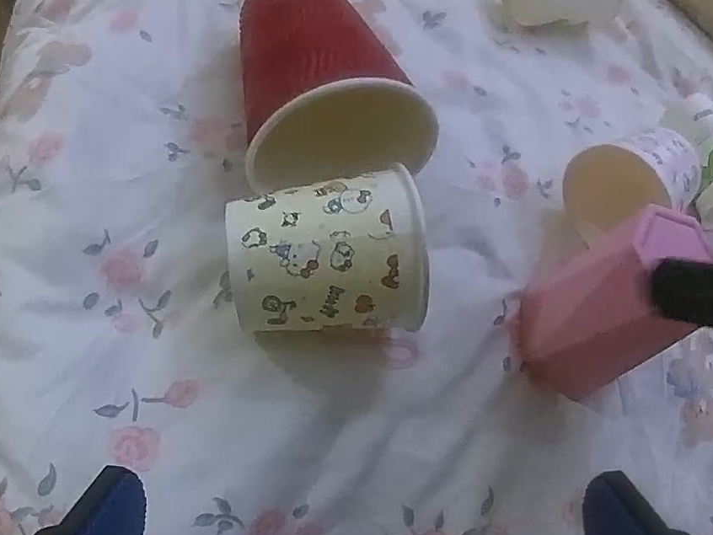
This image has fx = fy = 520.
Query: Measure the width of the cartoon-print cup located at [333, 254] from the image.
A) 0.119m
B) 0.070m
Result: B) 0.070m
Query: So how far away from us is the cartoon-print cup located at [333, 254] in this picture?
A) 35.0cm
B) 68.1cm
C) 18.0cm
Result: C) 18.0cm
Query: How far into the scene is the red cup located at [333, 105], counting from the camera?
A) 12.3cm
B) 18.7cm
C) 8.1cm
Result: B) 18.7cm
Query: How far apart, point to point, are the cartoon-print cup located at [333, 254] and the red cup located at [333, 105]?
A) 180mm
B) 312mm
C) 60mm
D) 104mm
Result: C) 60mm
